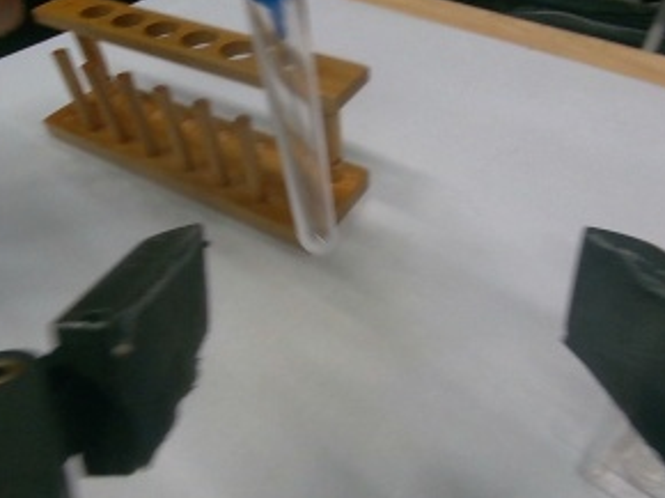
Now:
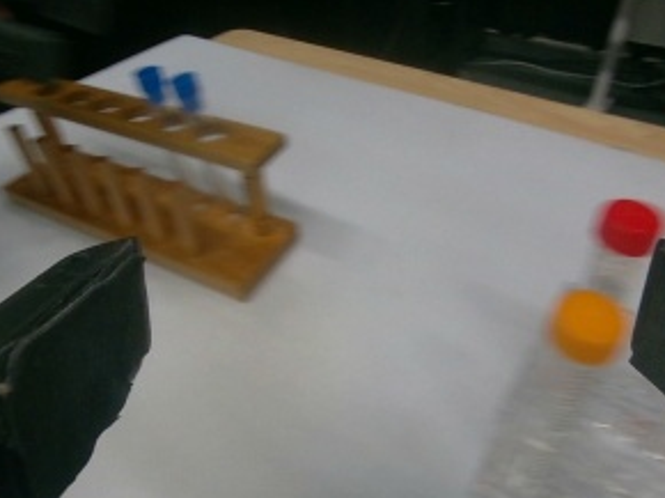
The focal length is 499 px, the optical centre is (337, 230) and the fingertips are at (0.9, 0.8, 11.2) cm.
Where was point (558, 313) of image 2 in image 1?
out of view
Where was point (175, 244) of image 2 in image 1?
[237, 189]
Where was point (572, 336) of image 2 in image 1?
out of view
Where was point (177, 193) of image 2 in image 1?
[240, 133]
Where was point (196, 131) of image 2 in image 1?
[267, 62]
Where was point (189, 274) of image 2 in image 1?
[252, 221]
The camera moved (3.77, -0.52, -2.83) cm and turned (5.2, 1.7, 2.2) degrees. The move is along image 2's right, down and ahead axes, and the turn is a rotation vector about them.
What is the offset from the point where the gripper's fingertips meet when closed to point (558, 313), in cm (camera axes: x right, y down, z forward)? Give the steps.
Same point in image 1: out of view, so can't triangulate
Estimated depth: about 15.0 cm
Right of the camera = (x - centre x) * depth / focal length = (558 - 337) * 15.0 / 499 = 6.6 cm
Down from the camera = (y - centre y) * depth / focal length = (313 - 230) * 15.0 / 499 = 2.5 cm
Offset = (right, down, depth) - fingertips = (6.6, 2.5, 15.0) - (0.9, 0.8, 11.2) = (5.7, 1.7, 3.8) cm
Between the fingers? no
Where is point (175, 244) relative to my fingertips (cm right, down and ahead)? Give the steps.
Same point in image 1: (237, 189)
Lens distortion: small
Without the rotation = (237, 189) rotated by (-5.2, -1.7, -2.2) degrees = (221, 238)
Parallax in x = 221 - 175 = 46 px
Pixels from centre = 221 - 337 = -116 px
Depth = (focal length * move right - pixels from centre * move ahead) / parallax = (499 * 3.77 - (-116) * (-2.83)) / 46 = (1881.23 - 328.28) / 46 = 1552.95 / 46 = 33.8 cm
Right of the camera = (x - centre x) * depth / focal length = (175 - 337) * 33.8 / 499 = -11.0 cm
Down from the camera = (y - centre y) * depth / focal length = (244 - 230) * 33.8 / 499 = 0.9 cm
Offset = (right, down, depth) - fingertips = (-11.0, 0.9, 33.8) - (0.9, 0.8, 11.2) = (-11.9, 0.1, 22.6) cm
Between the fingers? no
